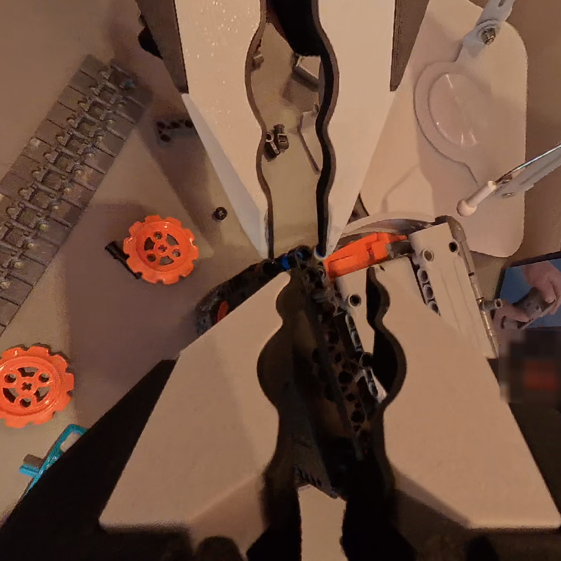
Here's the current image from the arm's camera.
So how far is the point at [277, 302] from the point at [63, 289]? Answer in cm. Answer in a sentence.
From the point at [277, 302] to the point at [63, 289] it is 18.3 cm.
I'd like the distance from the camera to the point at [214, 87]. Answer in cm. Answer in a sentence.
The point at [214, 87] lies at roughly 14.7 cm from the camera.
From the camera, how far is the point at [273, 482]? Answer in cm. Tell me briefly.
The point at [273, 482] is at a depth of 6.8 cm.
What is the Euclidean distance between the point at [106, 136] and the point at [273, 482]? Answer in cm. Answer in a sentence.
The estimated distance from the point at [273, 482] to the point at [106, 136] is 25.6 cm.
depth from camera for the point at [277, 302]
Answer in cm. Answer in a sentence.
The distance between the camera and the point at [277, 302] comes out to 11.4 cm.
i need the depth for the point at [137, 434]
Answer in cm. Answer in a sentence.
As far as I can tell, the point at [137, 434] is 7.8 cm from the camera.
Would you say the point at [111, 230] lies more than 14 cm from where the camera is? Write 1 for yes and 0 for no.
1
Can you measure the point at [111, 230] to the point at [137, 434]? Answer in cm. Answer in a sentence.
distance from the point at [111, 230] to the point at [137, 434] is roughly 21.0 cm
